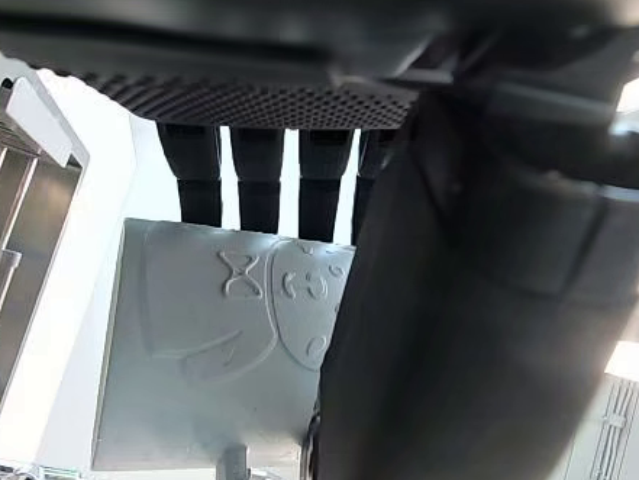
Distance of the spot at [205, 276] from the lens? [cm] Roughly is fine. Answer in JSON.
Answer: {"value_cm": 11}
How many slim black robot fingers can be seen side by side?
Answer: Four
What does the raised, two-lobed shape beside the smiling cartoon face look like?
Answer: A bow
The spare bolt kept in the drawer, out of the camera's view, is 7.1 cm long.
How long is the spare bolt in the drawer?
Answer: 7.1 cm
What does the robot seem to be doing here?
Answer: Handling a flat grey panel
